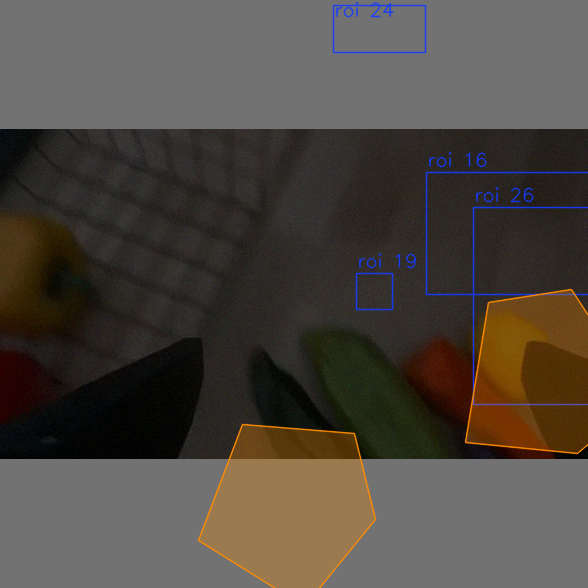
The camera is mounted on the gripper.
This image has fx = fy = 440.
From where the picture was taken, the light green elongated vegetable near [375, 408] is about 27.6 cm away.
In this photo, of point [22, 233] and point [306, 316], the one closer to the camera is point [22, 233].
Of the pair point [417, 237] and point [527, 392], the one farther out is point [417, 237].
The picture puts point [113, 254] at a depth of 33.7 cm.
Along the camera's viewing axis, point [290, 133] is 37.7 cm out.
